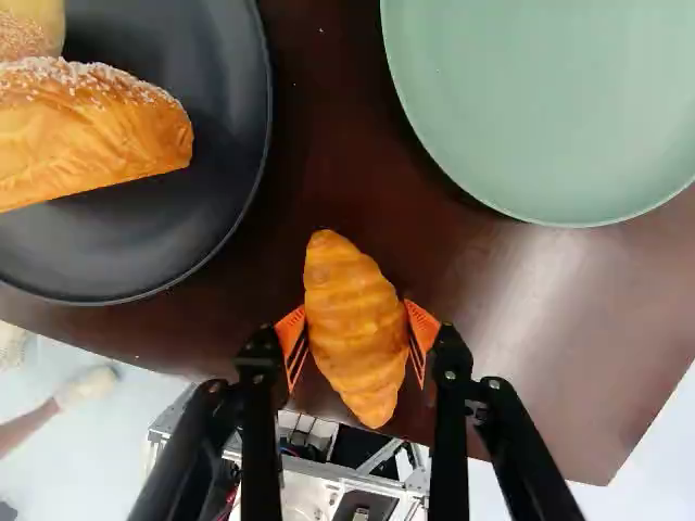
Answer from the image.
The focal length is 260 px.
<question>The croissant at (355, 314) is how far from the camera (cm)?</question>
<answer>Looks like 14.7 centimetres.</answer>
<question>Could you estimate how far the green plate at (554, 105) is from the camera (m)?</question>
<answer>I'd estimate 0.165 metres.</answer>
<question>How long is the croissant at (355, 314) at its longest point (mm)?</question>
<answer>117 millimetres or so.</answer>
